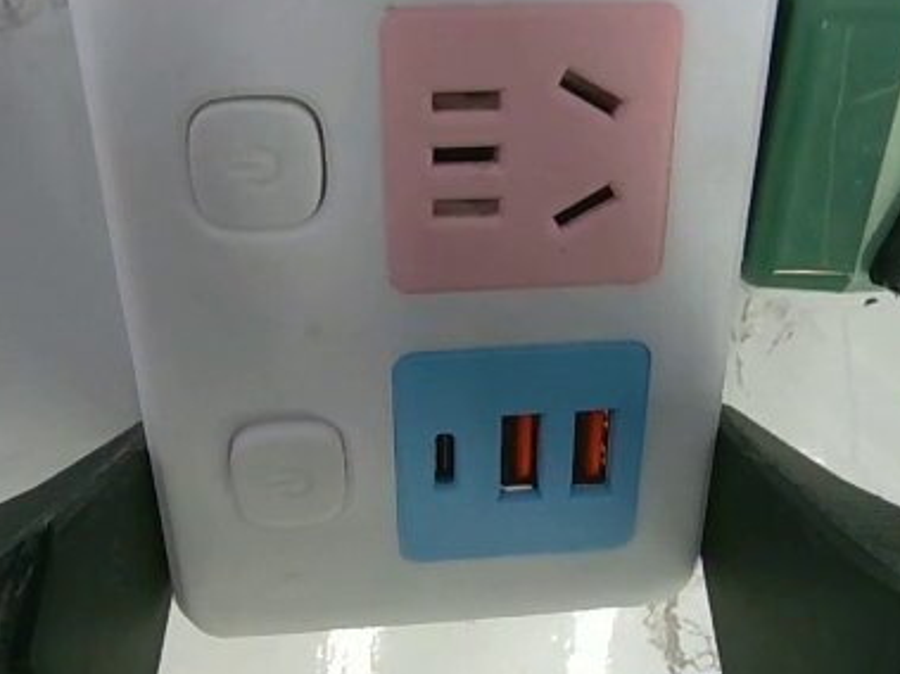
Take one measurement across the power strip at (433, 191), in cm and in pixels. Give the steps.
True span ~ 7.4 cm
Endpoints: (103, 191), (751, 191)
Span in the image = 751 - 103 = 648 px
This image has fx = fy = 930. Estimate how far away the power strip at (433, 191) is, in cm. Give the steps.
Distance = focal length * true span / span in the image = 930 * 7.4 / 648 = 10.6 cm
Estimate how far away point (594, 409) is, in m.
0.122
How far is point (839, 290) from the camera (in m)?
0.122
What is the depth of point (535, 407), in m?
0.121
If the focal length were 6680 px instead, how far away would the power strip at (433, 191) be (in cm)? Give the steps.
Distance = focal length * true span / span in the image = 6680 * 7.4 / 648 = 76.3 cm
